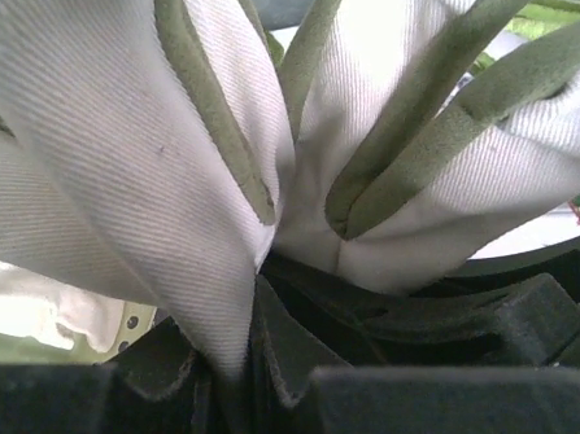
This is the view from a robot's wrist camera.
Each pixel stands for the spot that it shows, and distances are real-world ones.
- Tell me the distance between the spot at pixel (x=347, y=350) and the spot at pixel (x=200, y=264). Answer in a sentence.
- It's about 0.059 meters.
- Give me the depth of the spot at pixel (x=552, y=249). Tell me briefly.
- Depth: 0.132 meters.
- Which one is closer up, the spot at pixel (x=347, y=350) or the spot at pixel (x=200, y=264)? Answer in a sentence.
- The spot at pixel (x=200, y=264) is closer.
- Estimate the distance that separates the spot at pixel (x=408, y=286) and the spot at pixel (x=104, y=140). Tell me briefly.
- Straight line: 0.095 meters.
- what is distance between the spot at pixel (x=301, y=182) and the spot at pixel (x=562, y=172)
Tell me briefly.
- Estimated: 0.060 meters.
- How far is the spot at pixel (x=301, y=182) from me, looking through this camera? Tell me briefly.
- Estimated at 0.137 meters.
- Compared with the spot at pixel (x=104, y=140), is the spot at pixel (x=408, y=286) farther from the camera? Reply YES or NO.
- YES.
- How far from the camera would you say the spot at pixel (x=562, y=172) is? Answer in a sentence.
- It's 0.103 meters away.
